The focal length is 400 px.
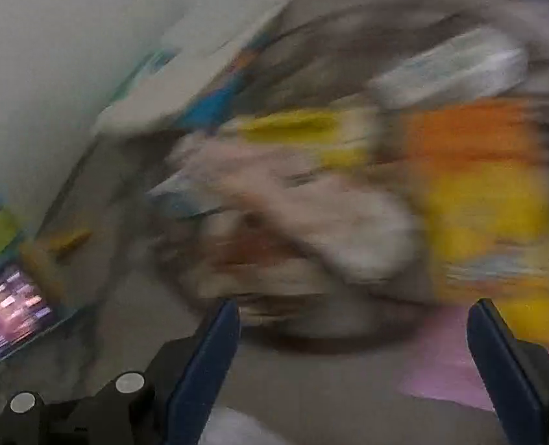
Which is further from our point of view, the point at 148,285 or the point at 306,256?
the point at 148,285

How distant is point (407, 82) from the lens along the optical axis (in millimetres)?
269

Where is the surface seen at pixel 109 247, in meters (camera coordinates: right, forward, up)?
(-0.171, 0.387, -0.027)

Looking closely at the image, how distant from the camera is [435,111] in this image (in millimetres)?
175

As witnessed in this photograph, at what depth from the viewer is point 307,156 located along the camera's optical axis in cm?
27.3

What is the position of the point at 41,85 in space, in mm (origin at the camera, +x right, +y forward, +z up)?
(-347, 482, 187)

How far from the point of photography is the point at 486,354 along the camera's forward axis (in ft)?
0.289

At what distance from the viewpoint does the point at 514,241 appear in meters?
0.161

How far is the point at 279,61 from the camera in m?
0.420

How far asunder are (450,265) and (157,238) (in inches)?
10.30

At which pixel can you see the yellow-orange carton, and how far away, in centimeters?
(494, 216), 16.4 centimeters

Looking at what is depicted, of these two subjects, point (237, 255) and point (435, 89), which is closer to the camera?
point (435, 89)

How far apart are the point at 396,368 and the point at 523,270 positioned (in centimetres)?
9.1

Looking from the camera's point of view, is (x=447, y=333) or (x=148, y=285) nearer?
(x=447, y=333)

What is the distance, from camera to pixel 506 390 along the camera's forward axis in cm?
7.4

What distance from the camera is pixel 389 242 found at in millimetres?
248

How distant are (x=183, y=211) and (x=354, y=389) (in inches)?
8.59

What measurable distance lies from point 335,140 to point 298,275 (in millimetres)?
96
